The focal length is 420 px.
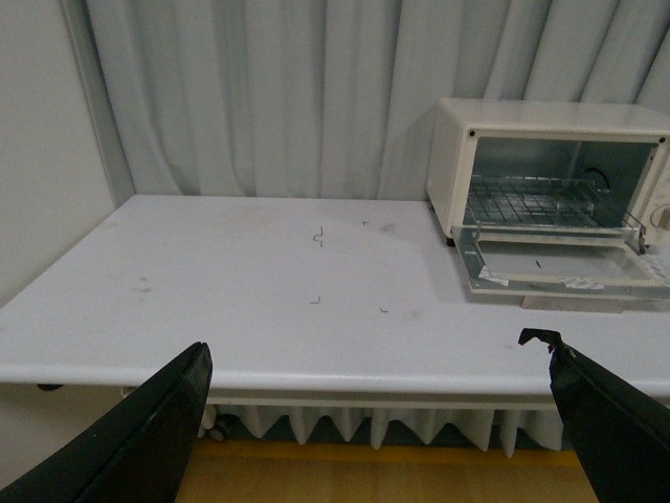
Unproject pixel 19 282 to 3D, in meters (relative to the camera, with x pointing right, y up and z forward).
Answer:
(-0.425, -0.033, 0.557)

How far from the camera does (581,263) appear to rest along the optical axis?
22.81 inches

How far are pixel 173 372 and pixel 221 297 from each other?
475mm

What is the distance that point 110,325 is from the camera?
49.6cm

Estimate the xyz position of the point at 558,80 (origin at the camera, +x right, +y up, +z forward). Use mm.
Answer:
(373, 295, 690)

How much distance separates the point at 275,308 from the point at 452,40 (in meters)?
0.512

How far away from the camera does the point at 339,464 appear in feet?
3.051

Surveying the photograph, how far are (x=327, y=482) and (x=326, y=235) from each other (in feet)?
1.867

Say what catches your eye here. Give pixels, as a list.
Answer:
- pale wall (43, 136)
- oven (543, 116)

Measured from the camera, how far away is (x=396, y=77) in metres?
0.697

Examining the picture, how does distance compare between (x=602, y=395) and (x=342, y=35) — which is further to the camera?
(x=342, y=35)

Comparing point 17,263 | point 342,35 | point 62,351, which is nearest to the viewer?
point 62,351

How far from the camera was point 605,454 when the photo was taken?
8.3 centimetres

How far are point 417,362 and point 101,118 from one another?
672 mm

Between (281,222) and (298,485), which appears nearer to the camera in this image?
(281,222)

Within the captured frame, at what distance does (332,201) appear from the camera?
33.01 inches

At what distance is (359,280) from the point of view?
0.589m

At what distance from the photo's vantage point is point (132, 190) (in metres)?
0.837
